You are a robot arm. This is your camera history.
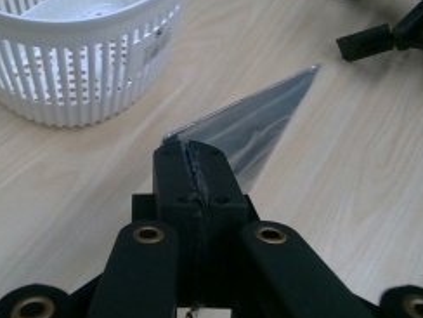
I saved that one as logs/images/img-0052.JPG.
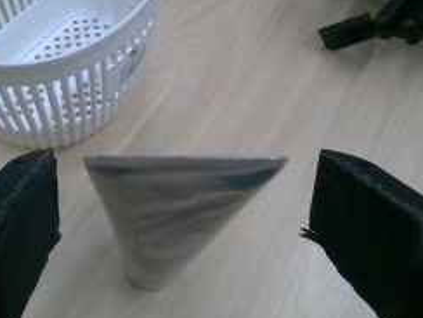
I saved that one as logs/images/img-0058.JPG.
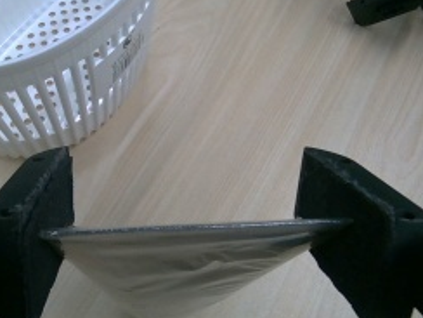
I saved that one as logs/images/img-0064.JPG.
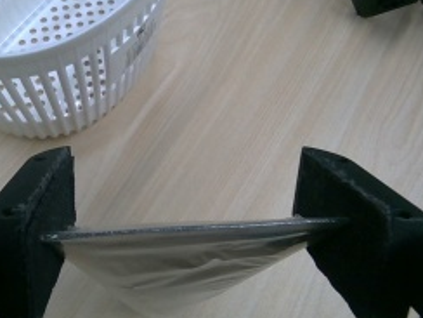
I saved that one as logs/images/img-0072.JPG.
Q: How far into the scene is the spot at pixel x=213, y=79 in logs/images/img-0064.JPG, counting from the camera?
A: 26.3 cm
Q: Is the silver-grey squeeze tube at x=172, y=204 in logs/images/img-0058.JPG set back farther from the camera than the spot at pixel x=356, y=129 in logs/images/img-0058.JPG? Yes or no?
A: no
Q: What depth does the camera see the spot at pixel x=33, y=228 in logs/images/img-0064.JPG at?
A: 6.9 cm
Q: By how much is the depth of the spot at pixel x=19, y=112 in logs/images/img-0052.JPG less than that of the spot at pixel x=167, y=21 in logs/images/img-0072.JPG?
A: 4.1 cm
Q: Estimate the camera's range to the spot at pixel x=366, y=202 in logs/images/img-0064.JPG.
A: 8.1 cm
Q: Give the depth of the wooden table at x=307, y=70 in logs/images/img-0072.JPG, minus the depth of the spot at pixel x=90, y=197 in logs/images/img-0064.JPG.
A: 7.4 cm
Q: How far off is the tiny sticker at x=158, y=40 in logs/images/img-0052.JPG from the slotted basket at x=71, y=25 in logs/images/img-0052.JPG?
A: 7.0 cm
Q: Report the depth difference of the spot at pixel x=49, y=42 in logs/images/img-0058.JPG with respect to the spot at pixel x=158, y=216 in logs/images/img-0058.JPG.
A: 15.6 cm
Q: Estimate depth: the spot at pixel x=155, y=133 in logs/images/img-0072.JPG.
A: 24.6 cm
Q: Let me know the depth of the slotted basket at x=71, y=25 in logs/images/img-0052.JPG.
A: 17.1 cm
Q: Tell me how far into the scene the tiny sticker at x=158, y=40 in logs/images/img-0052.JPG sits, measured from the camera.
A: 23.1 cm
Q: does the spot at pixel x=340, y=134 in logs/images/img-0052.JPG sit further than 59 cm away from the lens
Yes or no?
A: no
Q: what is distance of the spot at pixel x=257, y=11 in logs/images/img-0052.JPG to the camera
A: 37.0 cm
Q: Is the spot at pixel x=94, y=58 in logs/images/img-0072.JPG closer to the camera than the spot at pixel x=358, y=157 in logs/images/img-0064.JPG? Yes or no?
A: yes
